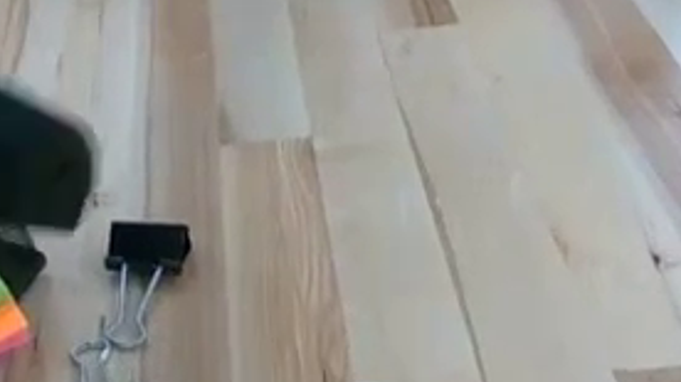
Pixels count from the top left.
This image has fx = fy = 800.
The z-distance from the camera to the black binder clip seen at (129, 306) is 31.1 cm.
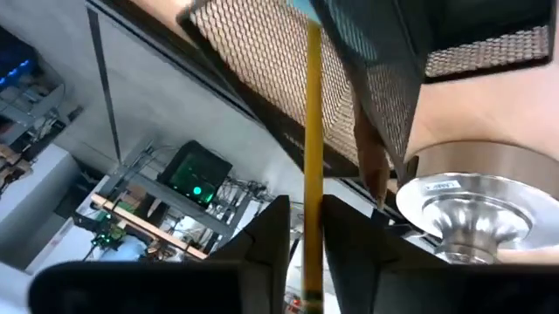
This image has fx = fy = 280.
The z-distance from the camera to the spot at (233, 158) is 260.8 cm.
